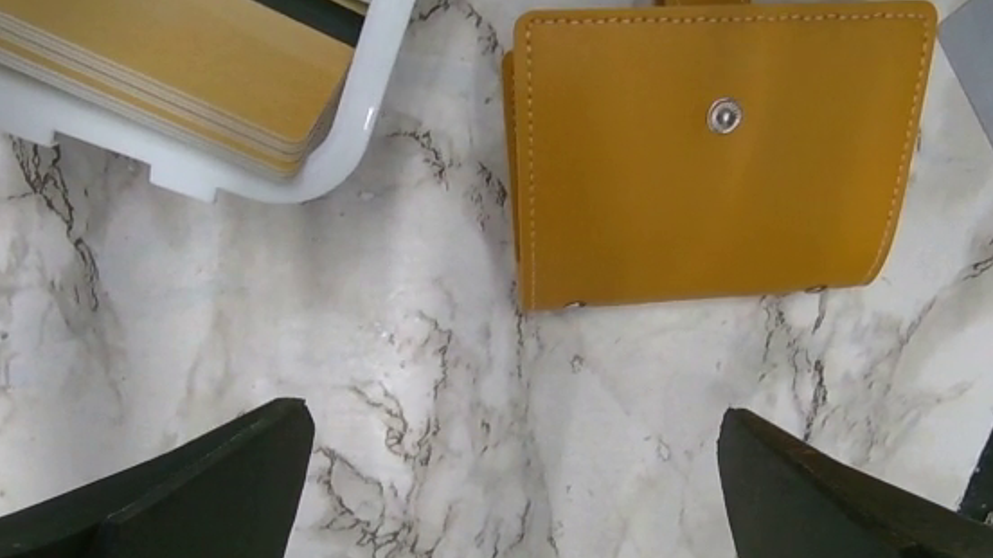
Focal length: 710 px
Q1. Pulling the white basket at pixel [18, 105] toward the side edge of the photo it's farthest from: right or left?
(1) left (2) right
A1. (2)

Q2. Viewed in portrait after a clockwise quarter-turn, does the card holder at pixel [709, 143] lie toward the bottom or top?
(1) bottom (2) top
A2. (1)

